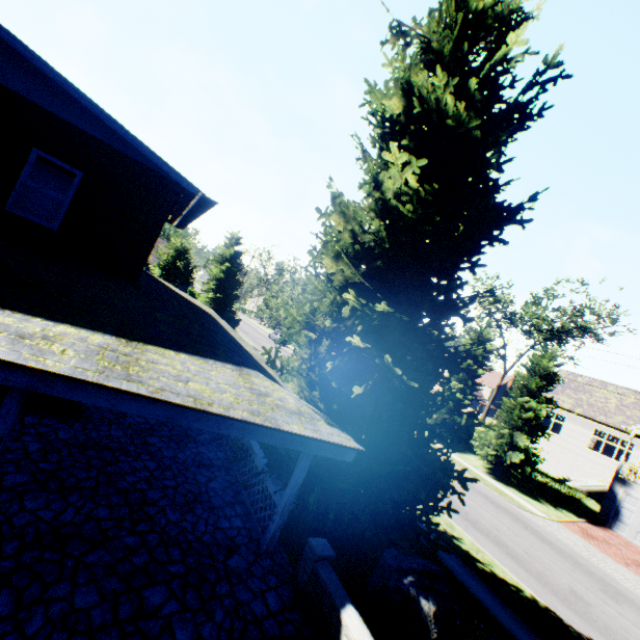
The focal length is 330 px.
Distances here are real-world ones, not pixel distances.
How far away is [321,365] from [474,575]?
7907mm

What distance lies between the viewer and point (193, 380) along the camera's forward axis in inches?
236

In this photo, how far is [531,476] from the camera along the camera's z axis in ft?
78.9

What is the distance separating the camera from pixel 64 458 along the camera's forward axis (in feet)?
24.0

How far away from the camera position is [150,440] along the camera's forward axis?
31.3 ft

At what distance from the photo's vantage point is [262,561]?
6944 millimetres

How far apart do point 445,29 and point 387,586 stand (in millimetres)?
12458

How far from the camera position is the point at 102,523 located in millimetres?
6118

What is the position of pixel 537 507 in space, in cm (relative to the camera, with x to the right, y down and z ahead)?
(1412, 1221, 2187)

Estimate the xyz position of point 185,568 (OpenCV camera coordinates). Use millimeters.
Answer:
(-2422, 4474, 5959)

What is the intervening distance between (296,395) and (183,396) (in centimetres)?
349

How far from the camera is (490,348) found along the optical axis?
29.6 meters

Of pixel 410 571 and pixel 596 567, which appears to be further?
pixel 596 567

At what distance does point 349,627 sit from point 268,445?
3.49m

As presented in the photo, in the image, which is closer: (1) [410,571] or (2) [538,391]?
(1) [410,571]

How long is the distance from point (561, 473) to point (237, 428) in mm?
35655

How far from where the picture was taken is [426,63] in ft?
27.3

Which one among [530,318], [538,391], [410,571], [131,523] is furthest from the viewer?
[530,318]

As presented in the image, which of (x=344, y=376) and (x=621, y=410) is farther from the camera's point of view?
(x=621, y=410)

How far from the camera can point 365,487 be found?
851cm

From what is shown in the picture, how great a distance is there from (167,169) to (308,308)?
167 ft

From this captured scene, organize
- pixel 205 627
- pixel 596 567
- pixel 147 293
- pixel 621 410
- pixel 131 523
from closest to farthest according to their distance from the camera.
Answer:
pixel 205 627
pixel 131 523
pixel 147 293
pixel 596 567
pixel 621 410

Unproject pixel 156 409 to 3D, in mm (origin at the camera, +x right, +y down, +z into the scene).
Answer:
(-2541, 1399, 5126)
